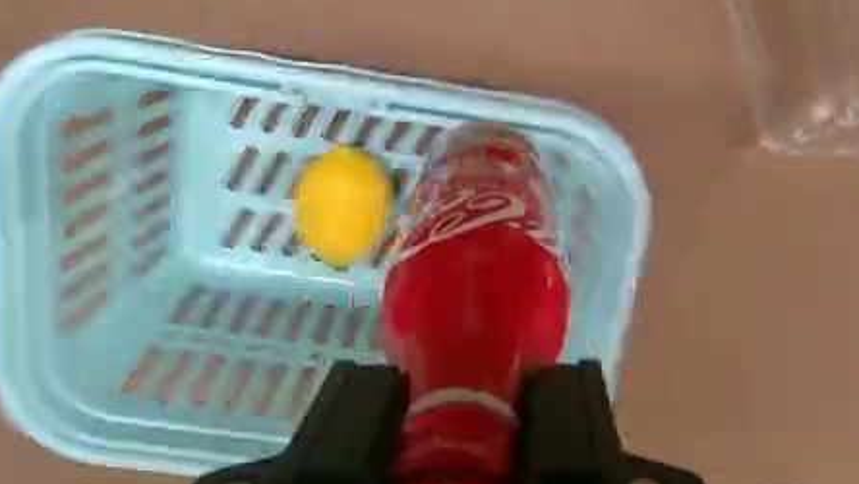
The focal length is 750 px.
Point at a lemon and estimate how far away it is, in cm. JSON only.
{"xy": [343, 202], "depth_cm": 49.5}
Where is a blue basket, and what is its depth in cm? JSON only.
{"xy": [45, 270], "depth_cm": 39.0}
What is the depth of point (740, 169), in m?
0.558
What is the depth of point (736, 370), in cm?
60.9
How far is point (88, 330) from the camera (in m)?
0.435
